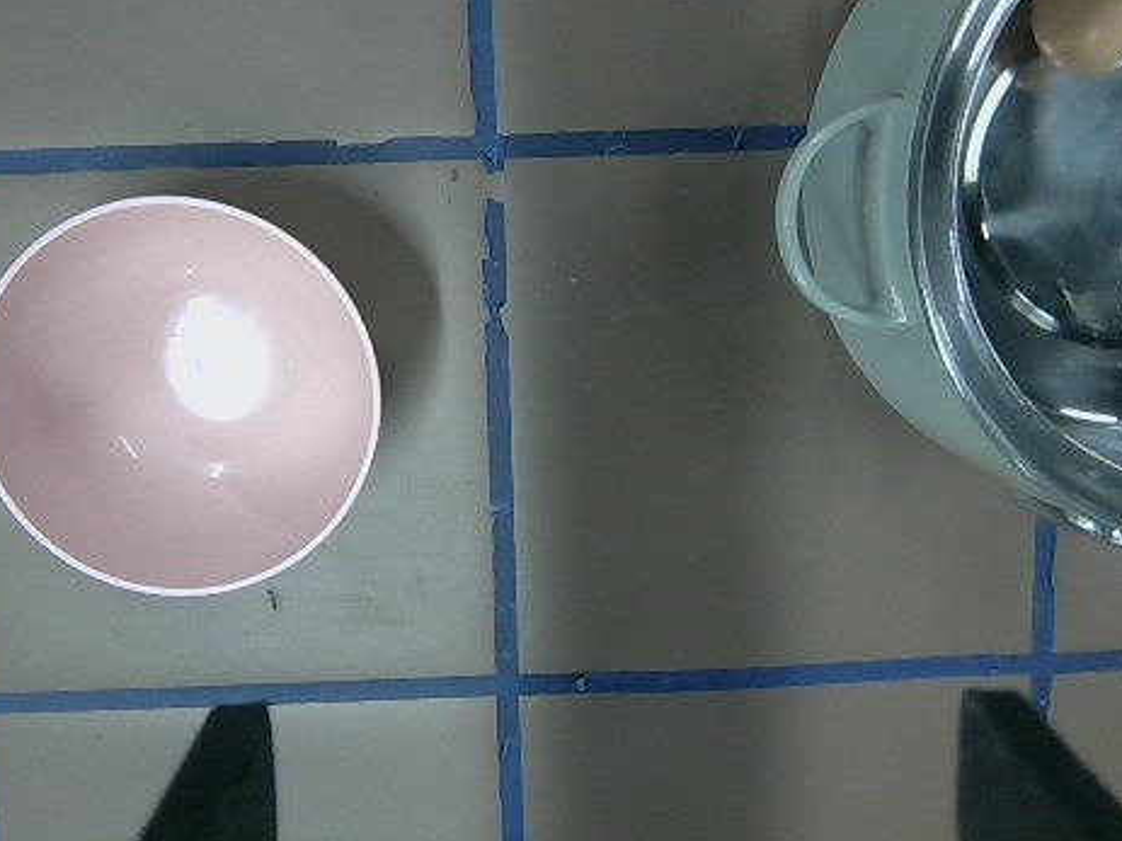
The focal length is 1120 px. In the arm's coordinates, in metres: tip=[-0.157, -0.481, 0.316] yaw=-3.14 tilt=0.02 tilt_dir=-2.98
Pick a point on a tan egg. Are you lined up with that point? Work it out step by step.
Tan egg: pixel (1098, 3)
Where the gripper would land: (539, 377)
Gap right in the image ≈ 0.187 m
Gap up in the image ≈ 0.137 m
Image right, in the arm's axes = (cos(yaw), sin(yaw)) = (cos(-3.14), sin(-3.14)) = (-1.000, -0.002)
Image up, in the arm's axes = (-sin(yaw), cos(yaw)) = (0.002, -1.000)
Move = gap right × image right + gap up × image up = 0.187 × (-1.000, -0.002) + 0.137 × (0.002, -1.000) = (-0.187, -0.137) m
Goal = tip + move = (-0.157, -0.481) + (-0.187, -0.137) = (-0.344, -0.618) m
Length of the move = √((-0.187)² + (-0.137)²) = 0.232 m
Lined up (within 0.02 m)? 0.232 ≥ 0.02, so no
